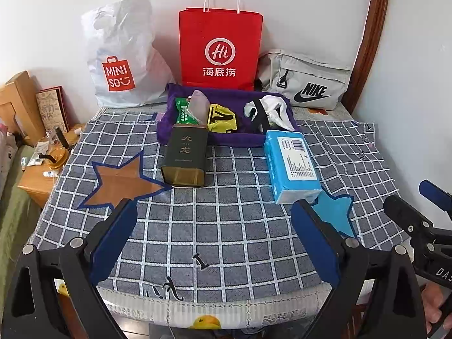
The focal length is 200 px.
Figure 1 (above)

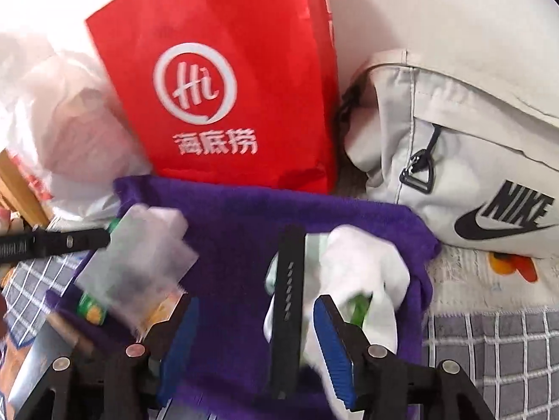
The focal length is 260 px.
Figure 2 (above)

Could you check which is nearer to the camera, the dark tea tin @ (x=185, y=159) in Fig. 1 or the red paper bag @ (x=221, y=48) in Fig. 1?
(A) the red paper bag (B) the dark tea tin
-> (B) the dark tea tin
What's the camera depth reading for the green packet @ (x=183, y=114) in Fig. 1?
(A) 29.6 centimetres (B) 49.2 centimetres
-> (B) 49.2 centimetres
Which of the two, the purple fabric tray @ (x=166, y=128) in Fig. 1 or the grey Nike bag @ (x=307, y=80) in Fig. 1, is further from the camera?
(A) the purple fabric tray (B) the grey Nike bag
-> (B) the grey Nike bag
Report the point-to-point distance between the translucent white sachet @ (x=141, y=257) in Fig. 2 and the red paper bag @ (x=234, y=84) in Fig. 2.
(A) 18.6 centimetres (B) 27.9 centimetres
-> (A) 18.6 centimetres
